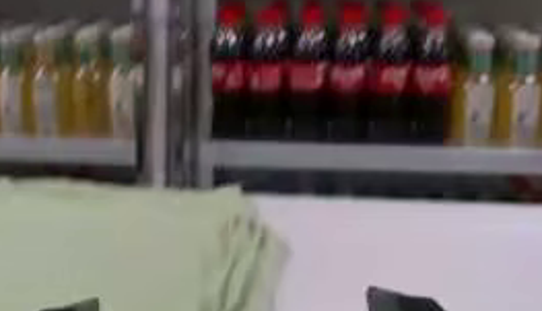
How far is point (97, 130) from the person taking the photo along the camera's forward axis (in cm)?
86.0

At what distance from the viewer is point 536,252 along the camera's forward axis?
1.583ft

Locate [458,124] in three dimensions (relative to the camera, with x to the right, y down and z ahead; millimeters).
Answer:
(234, -39, 882)

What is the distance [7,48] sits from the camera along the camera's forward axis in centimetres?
84.6

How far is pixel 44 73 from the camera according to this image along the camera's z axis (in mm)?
840

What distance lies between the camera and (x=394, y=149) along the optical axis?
0.865 m

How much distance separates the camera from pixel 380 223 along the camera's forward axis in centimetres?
50.6

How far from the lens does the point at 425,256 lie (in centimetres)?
46.5

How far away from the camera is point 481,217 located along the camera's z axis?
52.8cm

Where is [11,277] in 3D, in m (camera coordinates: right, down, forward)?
(-0.159, 0.074, 0.406)

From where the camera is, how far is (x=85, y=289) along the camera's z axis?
0.401 meters

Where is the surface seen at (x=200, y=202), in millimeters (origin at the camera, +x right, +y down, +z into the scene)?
(-55, 36, 522)
